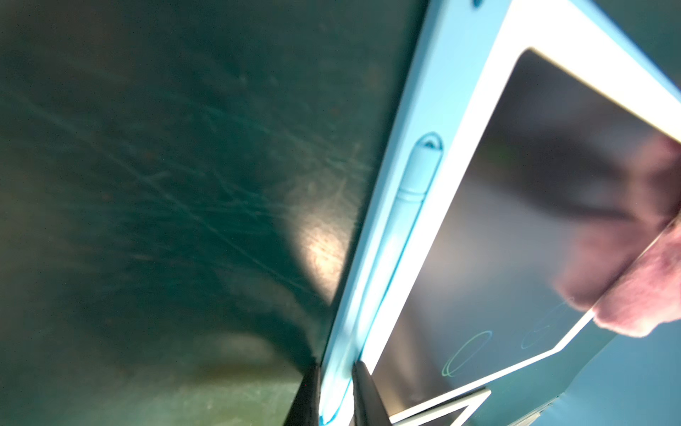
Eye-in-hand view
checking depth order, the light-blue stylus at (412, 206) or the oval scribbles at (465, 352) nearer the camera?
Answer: The light-blue stylus.
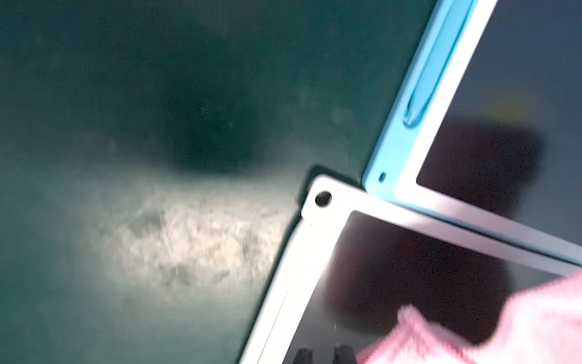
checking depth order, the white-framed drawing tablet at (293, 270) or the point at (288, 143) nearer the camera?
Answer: The point at (288, 143).
